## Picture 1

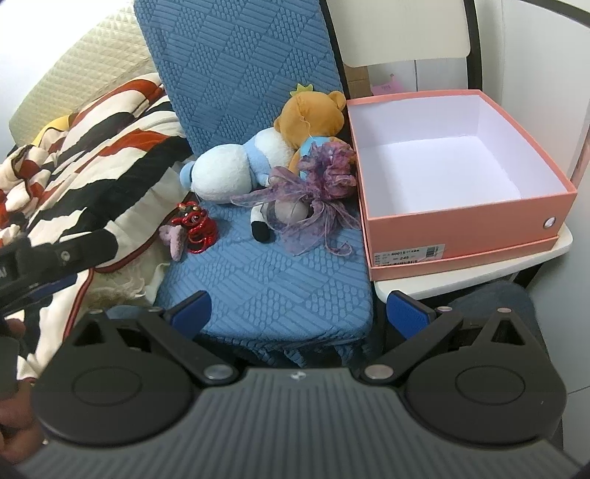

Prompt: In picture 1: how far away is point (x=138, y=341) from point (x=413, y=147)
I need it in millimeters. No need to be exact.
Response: Roughly 578 millimeters.

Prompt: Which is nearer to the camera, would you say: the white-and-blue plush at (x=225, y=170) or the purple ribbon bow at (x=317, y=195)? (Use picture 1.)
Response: The purple ribbon bow.

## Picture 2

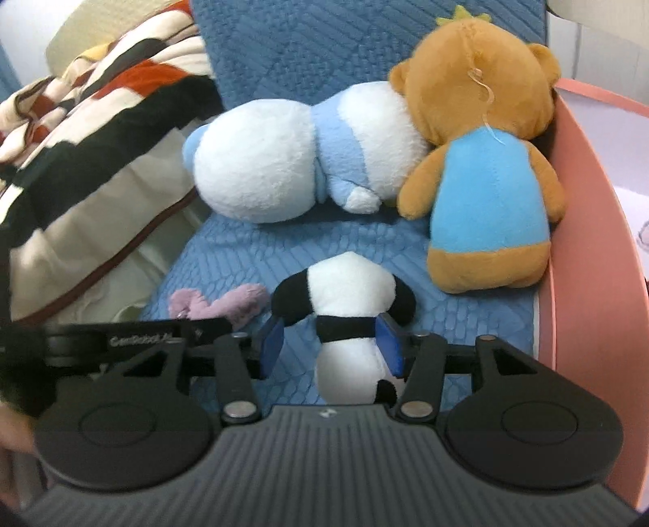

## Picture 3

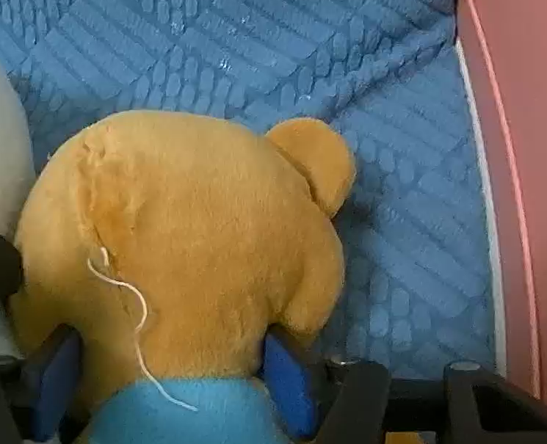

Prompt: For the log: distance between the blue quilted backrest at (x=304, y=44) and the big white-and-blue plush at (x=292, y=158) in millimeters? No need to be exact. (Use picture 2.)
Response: Roughly 141 millimeters.

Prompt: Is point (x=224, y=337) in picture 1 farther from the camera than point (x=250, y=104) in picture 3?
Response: Yep.

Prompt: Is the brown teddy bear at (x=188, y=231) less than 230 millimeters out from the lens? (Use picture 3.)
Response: Yep.

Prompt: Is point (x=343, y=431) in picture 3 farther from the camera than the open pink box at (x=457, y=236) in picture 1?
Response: Nope.

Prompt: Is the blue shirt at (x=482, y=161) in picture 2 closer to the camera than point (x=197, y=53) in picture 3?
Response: Yep.

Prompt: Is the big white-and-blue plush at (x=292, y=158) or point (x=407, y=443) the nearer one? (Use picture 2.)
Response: Point (x=407, y=443).

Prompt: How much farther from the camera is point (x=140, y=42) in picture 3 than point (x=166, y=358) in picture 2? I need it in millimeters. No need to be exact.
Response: 207 millimeters.

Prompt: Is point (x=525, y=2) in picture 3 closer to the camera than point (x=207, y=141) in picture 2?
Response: Yep.

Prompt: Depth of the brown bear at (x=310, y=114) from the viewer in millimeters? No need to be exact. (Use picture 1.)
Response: Roughly 416 millimeters.

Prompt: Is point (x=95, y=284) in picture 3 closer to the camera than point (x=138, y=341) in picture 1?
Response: Nope.

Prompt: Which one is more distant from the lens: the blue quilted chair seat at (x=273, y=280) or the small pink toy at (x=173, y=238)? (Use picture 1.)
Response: The small pink toy.

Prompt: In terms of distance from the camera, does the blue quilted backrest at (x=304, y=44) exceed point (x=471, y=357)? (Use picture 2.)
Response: Yep.

